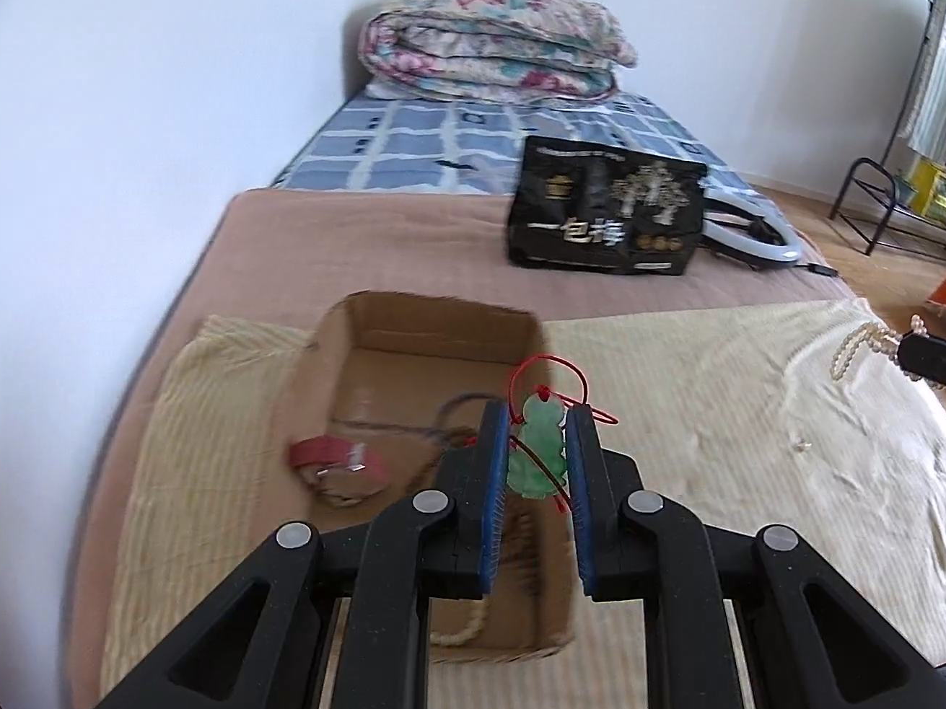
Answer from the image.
<question>What distance is the cardboard box at (390, 358) from the camera at? [cm] Roughly is fine. Say it as you would aloud.</question>
<answer>Thirty-seven centimetres</answer>
<question>width of the black printed bag? [cm] Roughly is fine. Say it as you would aloud.</question>
<answer>Fifteen centimetres</answer>
<question>Next, the distance between the black printed bag at (602, 208) and the cardboard box at (390, 358). [cm] Roughly is fine. Say it as you would aloud.</question>
<answer>Twenty-nine centimetres</answer>
<question>What distance is the black printed bag from the camera at? [cm] Roughly is fine. Say it as you would aloud.</question>
<answer>Fifty centimetres</answer>
